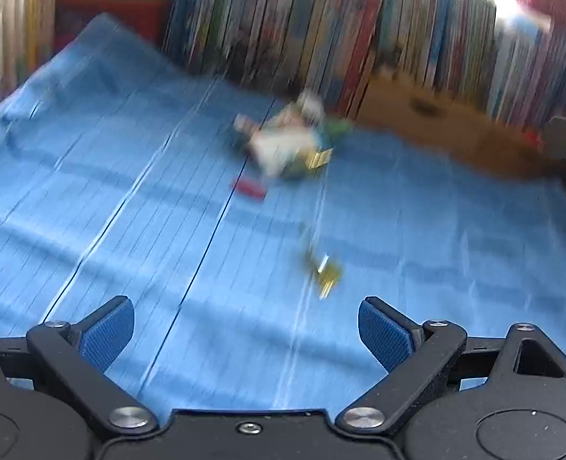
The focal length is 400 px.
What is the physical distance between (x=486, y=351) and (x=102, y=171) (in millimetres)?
461

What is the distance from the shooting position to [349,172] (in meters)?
0.58

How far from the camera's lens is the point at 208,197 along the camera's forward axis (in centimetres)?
46.4

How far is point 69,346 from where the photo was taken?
8.0 cm

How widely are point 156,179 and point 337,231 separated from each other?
22.4cm

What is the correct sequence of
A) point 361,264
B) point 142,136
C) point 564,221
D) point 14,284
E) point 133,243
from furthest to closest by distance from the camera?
1. point 564,221
2. point 142,136
3. point 361,264
4. point 133,243
5. point 14,284

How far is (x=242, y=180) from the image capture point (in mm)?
495

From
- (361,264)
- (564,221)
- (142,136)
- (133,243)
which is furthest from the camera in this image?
(564,221)

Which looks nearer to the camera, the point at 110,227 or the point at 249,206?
the point at 110,227

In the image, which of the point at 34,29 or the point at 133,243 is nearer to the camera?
the point at 133,243

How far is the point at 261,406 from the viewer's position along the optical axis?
1.013ft

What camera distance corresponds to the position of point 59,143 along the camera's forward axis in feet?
1.51

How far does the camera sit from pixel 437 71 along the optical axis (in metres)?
0.68

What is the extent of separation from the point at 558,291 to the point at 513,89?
366 millimetres

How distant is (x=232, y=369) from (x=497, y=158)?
2.096 ft

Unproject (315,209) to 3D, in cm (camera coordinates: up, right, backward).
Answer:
(2.6, 4.0, -49.7)

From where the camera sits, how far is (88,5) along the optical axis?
0.57 metres

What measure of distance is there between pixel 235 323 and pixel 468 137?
0.56 metres

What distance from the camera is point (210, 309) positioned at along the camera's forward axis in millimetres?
360

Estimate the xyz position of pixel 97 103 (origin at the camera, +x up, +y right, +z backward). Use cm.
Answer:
(19.1, -27.9, -54.4)

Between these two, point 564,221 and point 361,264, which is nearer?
point 361,264

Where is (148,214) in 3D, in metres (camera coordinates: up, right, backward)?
(0.016, -0.146, -0.422)

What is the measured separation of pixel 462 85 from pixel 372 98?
0.20 metres
